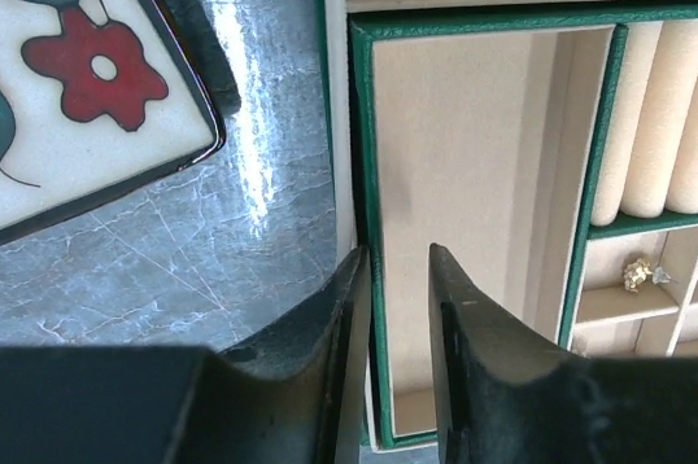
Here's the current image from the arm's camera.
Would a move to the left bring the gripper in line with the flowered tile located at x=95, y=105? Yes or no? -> yes
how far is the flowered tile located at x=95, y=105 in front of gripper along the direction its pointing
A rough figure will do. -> Approx. 5 cm.
